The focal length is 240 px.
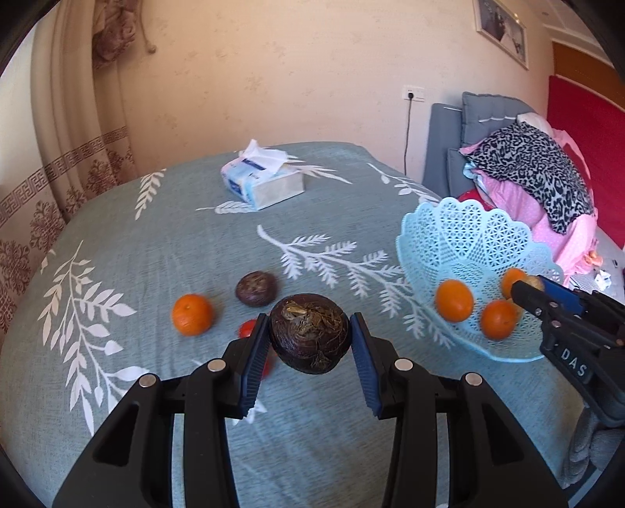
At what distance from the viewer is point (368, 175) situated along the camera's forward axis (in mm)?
455

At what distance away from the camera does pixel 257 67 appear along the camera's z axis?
817mm

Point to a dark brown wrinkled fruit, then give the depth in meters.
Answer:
(309, 332), 0.105 meters

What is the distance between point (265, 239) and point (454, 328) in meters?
0.24

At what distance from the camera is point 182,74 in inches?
28.11

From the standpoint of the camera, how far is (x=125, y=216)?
0.36 m

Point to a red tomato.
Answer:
(250, 328)

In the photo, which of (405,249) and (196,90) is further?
(196,90)

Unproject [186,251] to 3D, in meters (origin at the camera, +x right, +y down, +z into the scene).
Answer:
(-0.161, -0.008, 0.288)

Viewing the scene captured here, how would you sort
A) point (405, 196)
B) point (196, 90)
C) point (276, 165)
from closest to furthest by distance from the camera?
point (276, 165)
point (405, 196)
point (196, 90)

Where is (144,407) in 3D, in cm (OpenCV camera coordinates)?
(-5.1, 4.6, 5.0)

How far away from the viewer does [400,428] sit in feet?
0.17

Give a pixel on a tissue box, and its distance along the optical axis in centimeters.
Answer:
(262, 182), 33.7 centimeters

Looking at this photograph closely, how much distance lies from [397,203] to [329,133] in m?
0.96

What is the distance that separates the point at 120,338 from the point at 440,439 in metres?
0.31

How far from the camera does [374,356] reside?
3.34 inches

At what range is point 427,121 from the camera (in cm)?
125.5

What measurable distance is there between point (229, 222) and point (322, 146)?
12.93 inches

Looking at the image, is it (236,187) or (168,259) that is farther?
(236,187)

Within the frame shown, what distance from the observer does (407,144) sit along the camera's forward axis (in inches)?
51.97
